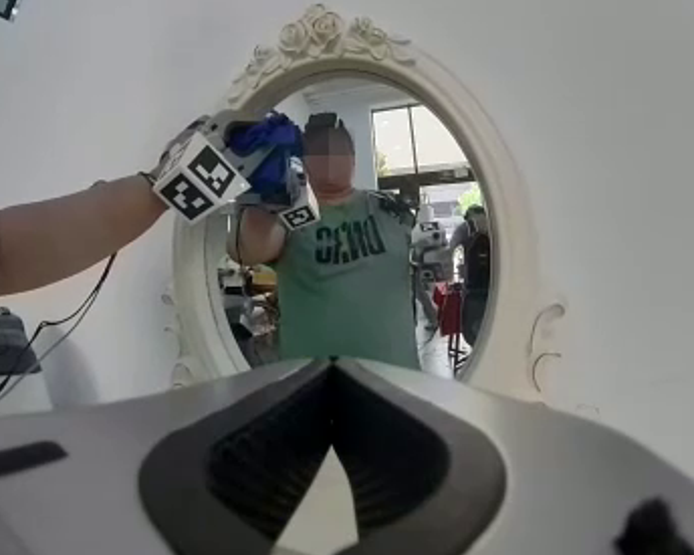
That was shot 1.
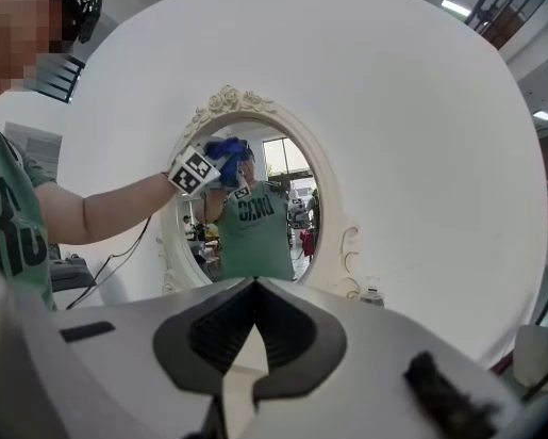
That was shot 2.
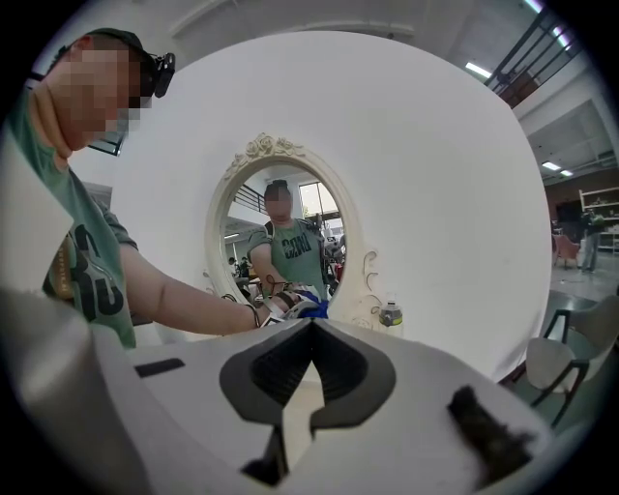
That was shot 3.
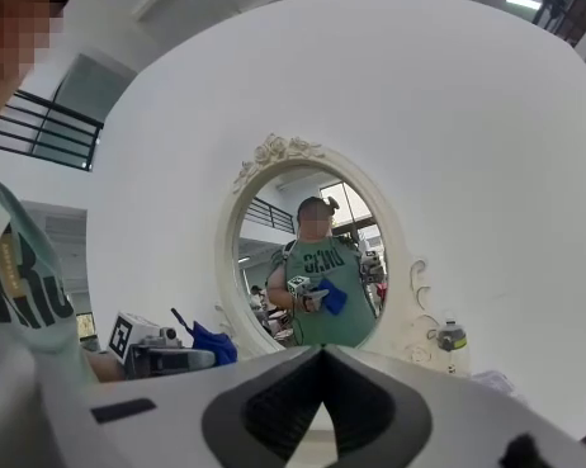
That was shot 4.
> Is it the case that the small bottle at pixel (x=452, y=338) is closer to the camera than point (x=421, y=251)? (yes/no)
Yes.
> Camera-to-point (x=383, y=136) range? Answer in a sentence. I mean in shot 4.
The image puts point (x=383, y=136) at a depth of 0.412 meters.
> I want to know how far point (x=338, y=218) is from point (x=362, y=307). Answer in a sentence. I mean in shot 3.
Point (x=338, y=218) and point (x=362, y=307) are 0.275 meters apart.
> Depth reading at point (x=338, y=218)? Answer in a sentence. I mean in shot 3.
The distance from the camera to point (x=338, y=218) is 0.405 meters.
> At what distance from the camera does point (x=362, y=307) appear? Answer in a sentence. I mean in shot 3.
The distance from the camera to point (x=362, y=307) is 0.408 meters.
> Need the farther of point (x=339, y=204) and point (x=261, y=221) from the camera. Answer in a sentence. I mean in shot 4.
Of point (x=339, y=204) and point (x=261, y=221), the one sitting further away is point (x=261, y=221).
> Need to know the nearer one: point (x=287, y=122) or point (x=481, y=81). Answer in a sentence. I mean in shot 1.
Measured from the camera, the closer of point (x=287, y=122) and point (x=481, y=81) is point (x=481, y=81).
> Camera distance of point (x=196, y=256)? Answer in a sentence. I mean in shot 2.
Point (x=196, y=256) has a depth from the camera of 0.503 meters.
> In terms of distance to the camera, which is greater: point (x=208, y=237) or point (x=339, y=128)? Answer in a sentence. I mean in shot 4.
Checking point (x=208, y=237) against point (x=339, y=128), the farther from the camera turns out to be point (x=208, y=237).
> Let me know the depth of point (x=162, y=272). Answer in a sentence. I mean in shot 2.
The estimated depth of point (x=162, y=272) from the camera is 0.486 meters.
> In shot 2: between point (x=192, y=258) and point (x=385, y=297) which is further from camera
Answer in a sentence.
Ranking point (x=192, y=258) and point (x=385, y=297) by depth, the farther comes out as point (x=192, y=258).
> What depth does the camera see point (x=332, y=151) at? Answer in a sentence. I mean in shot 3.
Measured from the camera, point (x=332, y=151) is 0.388 meters away.
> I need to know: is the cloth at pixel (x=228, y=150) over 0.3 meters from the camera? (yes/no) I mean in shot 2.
Yes.
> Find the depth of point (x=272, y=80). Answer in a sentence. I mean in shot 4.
Point (x=272, y=80) has a depth from the camera of 0.571 meters.
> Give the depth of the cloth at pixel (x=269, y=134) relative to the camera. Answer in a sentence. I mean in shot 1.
From the lens, the cloth at pixel (x=269, y=134) is about 0.397 meters away.
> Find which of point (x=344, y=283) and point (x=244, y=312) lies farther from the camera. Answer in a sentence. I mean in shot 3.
Given point (x=344, y=283) and point (x=244, y=312), the farther one from the lens is point (x=344, y=283).
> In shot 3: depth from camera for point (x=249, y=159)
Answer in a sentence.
The distance between the lens and point (x=249, y=159) is 0.426 meters.
